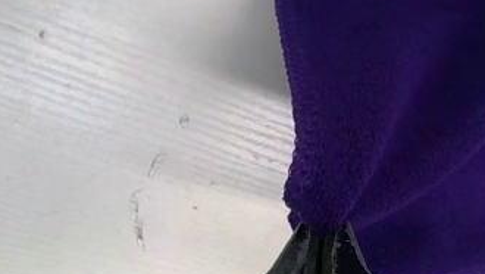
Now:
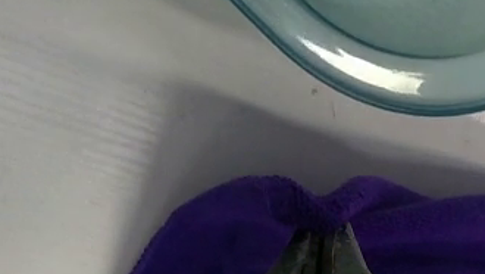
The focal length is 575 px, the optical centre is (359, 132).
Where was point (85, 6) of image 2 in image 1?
out of view
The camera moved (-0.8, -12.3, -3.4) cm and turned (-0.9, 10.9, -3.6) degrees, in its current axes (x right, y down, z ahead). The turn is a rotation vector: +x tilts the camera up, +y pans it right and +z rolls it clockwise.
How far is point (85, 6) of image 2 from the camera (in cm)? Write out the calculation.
Same point in image 1: out of view, so can't triangulate
Depth: about 19.8 cm
